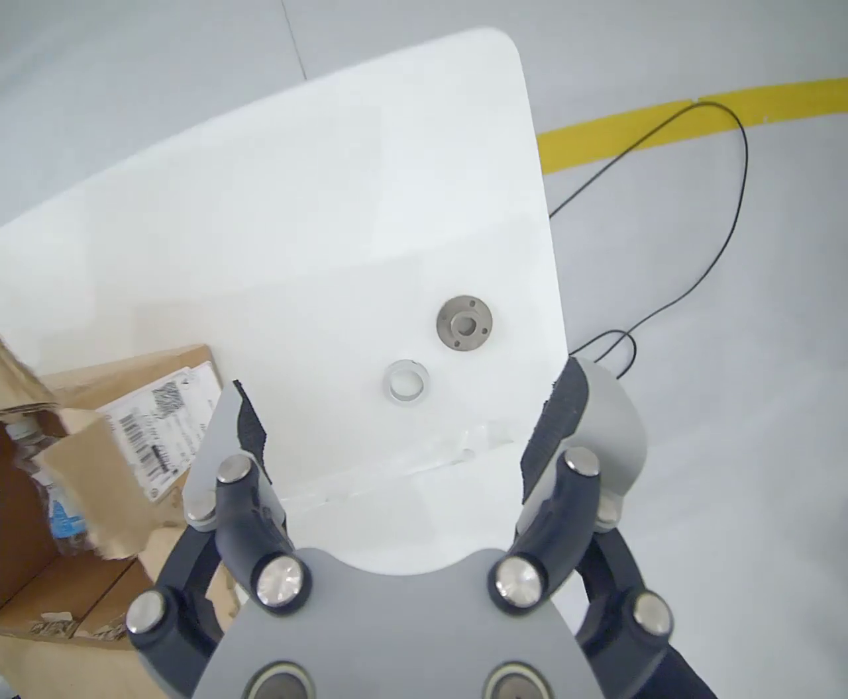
### Estimate the offset from the camera to the grey round flange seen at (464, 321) in inches, expressed along x forward, y left, z up.
(12.3, -2.1, 1.0)

### What is the position of the bottle in inches, measured from the camera along the axes x forward, y left, z up?
(13.6, 15.7, -8.3)

